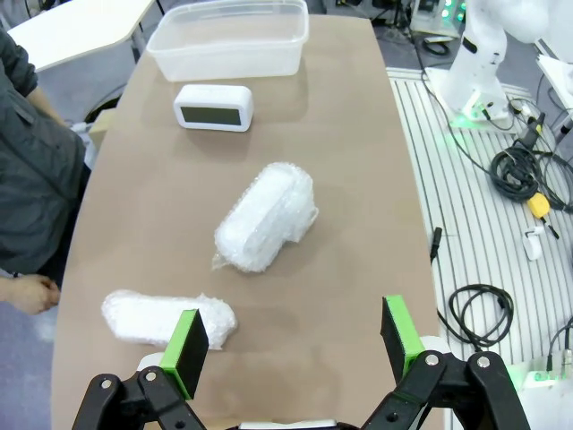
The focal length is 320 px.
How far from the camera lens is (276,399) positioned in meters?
0.39

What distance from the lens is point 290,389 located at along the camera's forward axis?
39.2cm

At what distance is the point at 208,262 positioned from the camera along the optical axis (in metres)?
0.47

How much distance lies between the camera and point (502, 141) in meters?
0.74

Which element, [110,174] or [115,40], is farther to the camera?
[115,40]

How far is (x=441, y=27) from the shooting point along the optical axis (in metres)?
2.22

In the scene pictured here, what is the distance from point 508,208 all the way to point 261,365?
0.65 metres

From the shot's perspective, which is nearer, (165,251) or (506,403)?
(506,403)

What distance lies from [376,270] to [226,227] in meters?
0.22

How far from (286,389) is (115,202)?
1.354 ft

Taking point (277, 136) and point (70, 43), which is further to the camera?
point (70, 43)

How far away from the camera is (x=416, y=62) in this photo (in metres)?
2.01

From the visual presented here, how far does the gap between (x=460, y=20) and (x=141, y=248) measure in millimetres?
3062

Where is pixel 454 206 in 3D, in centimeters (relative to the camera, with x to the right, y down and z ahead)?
(36.4, -3.0, 65.6)

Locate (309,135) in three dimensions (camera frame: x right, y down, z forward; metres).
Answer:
(0.036, -0.151, 0.570)

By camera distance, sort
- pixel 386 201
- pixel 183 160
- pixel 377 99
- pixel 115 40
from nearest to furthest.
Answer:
pixel 386 201, pixel 183 160, pixel 377 99, pixel 115 40

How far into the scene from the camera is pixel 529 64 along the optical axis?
2.08m

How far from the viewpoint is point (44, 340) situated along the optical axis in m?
1.26

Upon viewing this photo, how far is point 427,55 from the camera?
2.04 m

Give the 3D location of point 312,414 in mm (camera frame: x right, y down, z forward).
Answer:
(31, 255, 376)

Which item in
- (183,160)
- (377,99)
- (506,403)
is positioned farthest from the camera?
(377,99)

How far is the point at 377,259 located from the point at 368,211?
79 millimetres

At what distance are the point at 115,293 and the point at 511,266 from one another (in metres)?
0.74
